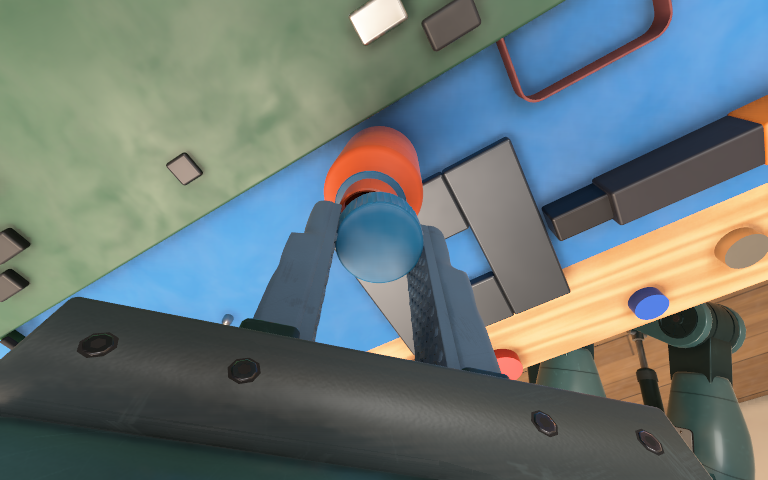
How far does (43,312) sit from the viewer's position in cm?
29.5

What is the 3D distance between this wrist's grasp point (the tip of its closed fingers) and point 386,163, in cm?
3.3

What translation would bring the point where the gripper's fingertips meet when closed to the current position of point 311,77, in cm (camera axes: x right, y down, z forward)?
(-3.5, -8.5, 4.6)

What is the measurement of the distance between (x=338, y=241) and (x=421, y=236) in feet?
0.096

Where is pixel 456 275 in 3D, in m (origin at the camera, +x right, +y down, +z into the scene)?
(0.024, 0.012, 0.121)

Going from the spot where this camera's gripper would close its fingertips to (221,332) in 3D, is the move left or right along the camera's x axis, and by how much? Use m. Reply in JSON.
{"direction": "left", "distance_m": 0.023}

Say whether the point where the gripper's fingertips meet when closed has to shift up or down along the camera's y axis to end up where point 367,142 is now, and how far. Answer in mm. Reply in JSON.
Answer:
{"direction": "up", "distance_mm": 44}

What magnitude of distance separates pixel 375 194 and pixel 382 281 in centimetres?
3.2

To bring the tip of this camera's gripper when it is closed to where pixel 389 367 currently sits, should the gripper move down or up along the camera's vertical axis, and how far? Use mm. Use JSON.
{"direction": "down", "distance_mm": 24}

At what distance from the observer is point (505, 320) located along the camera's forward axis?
314 mm

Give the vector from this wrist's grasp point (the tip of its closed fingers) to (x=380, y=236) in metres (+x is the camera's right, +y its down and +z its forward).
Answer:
(0.002, 0.001, -0.022)

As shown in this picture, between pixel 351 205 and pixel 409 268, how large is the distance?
0.031 m

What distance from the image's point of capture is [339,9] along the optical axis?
0.183 meters

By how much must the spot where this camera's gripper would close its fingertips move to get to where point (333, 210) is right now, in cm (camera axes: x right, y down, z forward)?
(-1.5, -0.9, -1.4)

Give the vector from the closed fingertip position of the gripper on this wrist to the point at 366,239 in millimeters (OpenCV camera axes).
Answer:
(-3, 2, -22)

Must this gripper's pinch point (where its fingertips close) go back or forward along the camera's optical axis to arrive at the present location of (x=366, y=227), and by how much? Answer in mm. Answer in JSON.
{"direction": "back", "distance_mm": 24}

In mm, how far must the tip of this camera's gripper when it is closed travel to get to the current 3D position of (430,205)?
98

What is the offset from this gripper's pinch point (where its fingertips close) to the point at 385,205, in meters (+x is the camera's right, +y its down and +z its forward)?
(0.004, -0.010, -0.027)

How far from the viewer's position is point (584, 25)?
19.9 centimetres

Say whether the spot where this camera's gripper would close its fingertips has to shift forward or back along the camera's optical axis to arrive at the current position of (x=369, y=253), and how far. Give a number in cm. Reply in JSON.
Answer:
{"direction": "back", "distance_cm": 2.0}
